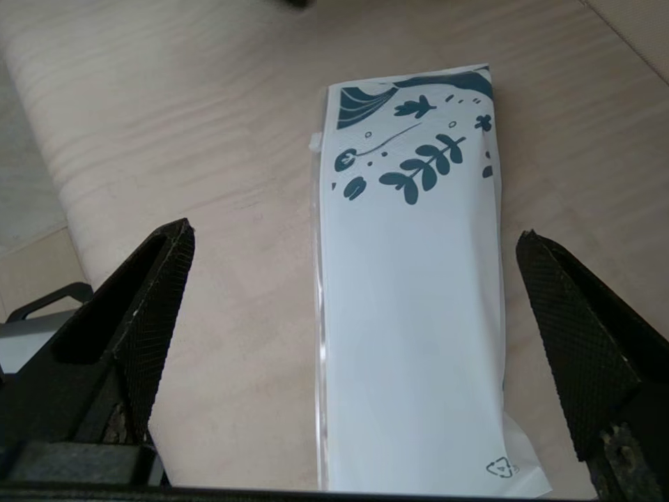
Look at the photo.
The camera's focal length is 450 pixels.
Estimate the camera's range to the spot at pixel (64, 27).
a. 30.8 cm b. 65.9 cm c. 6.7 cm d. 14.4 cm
a
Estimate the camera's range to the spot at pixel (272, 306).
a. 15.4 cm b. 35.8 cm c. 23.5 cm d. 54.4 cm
c
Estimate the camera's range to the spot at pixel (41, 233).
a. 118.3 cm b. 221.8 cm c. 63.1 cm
a
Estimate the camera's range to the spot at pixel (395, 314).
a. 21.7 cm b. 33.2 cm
a
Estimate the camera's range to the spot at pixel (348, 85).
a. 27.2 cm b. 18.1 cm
a
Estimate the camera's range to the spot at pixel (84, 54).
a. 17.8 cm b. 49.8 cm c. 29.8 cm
c
